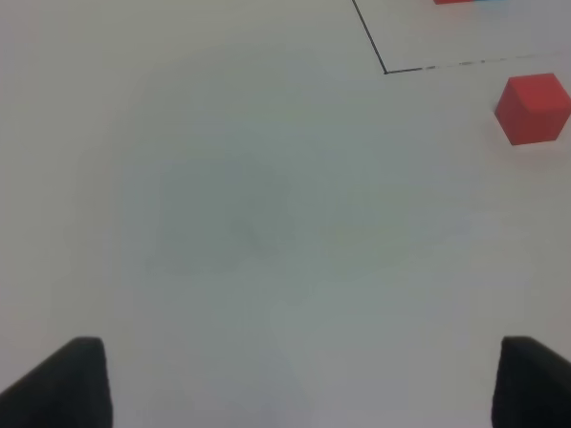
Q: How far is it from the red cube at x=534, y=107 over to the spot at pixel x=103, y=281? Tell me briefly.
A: Straight-line distance, the red cube at x=534, y=107 to the spot at pixel x=103, y=281: 0.352 metres.
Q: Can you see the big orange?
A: Nope
